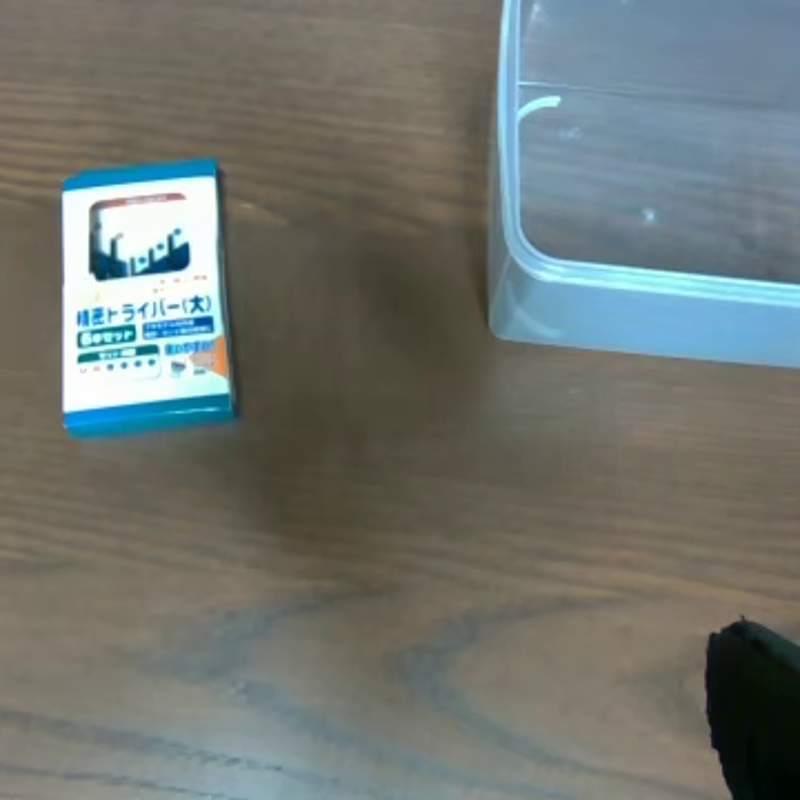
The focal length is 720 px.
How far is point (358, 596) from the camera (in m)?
0.323
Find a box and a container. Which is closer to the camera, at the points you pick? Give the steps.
Box: pixel (147, 370), depth ~ 33.1 cm
Container: pixel (781, 158), depth ~ 40.1 cm
Comparison: 33.1 < 40.1
Answer: box
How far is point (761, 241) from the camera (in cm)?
38.4
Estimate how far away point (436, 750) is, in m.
0.304
